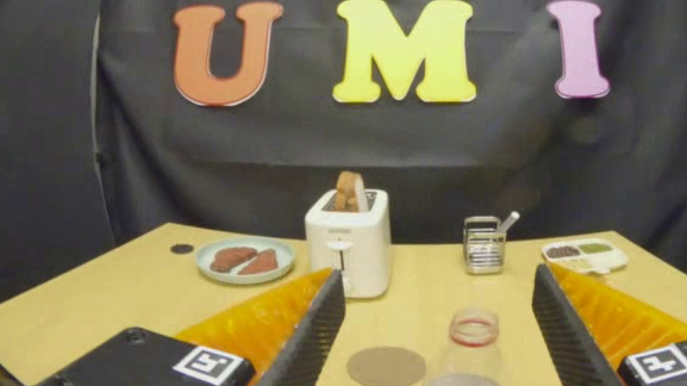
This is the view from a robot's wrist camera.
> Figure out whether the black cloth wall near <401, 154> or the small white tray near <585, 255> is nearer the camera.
small white tray
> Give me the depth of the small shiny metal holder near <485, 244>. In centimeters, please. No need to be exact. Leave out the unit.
68
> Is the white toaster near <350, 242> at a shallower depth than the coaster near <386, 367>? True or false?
false
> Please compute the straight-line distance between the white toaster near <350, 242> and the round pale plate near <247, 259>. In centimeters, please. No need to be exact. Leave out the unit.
25
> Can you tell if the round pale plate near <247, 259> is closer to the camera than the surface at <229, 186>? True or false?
true
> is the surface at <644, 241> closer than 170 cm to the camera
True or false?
true
